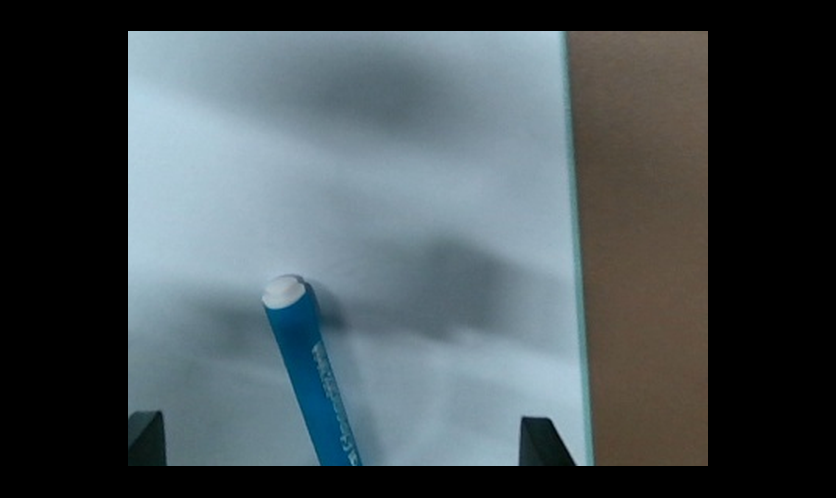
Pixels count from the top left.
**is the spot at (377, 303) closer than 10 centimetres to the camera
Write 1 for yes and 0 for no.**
0

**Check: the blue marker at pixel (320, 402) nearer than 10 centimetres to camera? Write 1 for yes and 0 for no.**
0

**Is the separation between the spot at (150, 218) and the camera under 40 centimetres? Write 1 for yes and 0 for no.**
1

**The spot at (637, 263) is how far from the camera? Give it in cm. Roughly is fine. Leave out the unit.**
22

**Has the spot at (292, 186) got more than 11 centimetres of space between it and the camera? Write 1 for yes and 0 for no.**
1

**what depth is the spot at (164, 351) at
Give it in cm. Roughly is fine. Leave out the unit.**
22

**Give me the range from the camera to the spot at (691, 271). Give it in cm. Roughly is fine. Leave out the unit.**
22

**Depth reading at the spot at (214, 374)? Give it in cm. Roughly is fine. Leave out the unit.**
23

